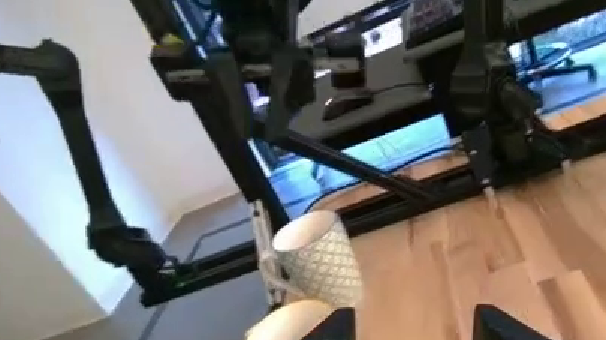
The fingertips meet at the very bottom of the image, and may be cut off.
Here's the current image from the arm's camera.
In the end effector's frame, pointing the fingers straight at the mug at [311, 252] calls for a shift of 3.0 inches to the left and 5.6 inches down.
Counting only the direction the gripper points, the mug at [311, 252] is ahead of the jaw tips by 15.9 inches.
